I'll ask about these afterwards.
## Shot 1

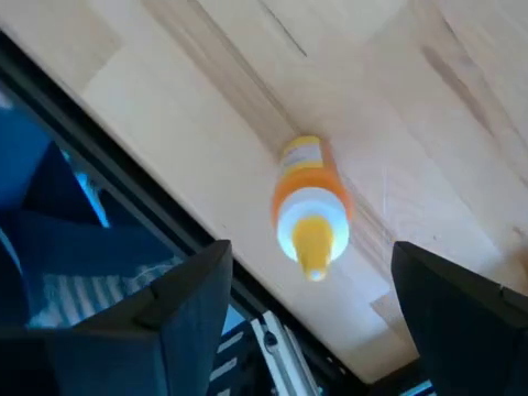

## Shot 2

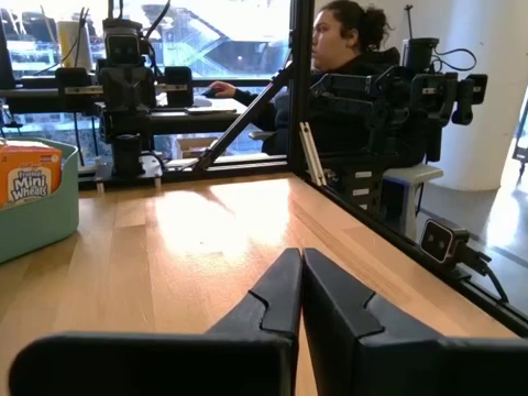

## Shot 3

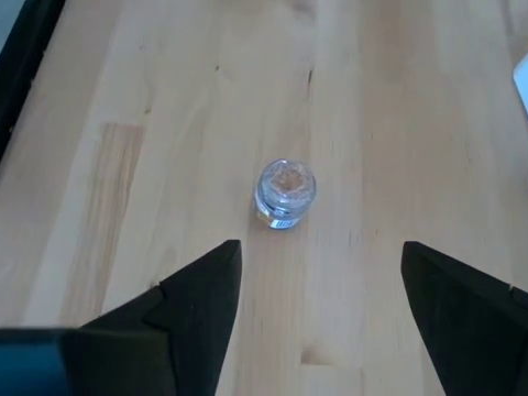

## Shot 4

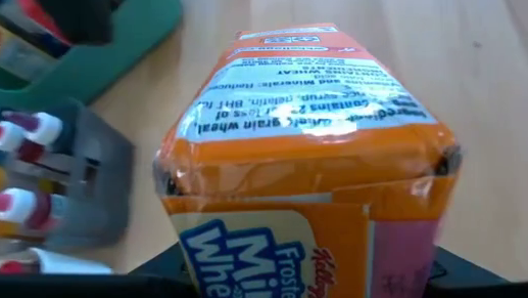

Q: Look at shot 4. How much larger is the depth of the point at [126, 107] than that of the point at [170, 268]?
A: 35 centimeters
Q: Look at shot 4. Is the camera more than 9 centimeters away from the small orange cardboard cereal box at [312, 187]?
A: nope
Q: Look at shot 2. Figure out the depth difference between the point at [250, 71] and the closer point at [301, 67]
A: 250 centimeters
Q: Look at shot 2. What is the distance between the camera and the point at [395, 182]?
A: 96 centimeters
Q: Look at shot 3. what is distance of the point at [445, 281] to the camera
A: 8 centimeters
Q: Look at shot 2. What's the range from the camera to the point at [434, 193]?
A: 326 centimeters
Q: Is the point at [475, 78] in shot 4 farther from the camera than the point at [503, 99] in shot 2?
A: nope
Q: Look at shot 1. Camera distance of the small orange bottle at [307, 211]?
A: 14 centimeters
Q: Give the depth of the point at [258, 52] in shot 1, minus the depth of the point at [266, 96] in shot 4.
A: 15 centimeters
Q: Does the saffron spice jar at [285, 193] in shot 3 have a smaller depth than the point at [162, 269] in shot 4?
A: nope
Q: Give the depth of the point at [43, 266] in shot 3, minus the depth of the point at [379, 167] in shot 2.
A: -65 centimeters
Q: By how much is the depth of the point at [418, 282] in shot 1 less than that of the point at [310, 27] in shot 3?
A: 28 centimeters
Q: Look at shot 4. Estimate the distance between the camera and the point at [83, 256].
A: 35 centimeters
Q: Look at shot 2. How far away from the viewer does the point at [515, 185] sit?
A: 348 centimeters
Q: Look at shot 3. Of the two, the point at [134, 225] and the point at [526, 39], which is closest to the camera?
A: the point at [134, 225]
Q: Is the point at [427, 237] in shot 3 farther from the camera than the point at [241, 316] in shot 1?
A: yep
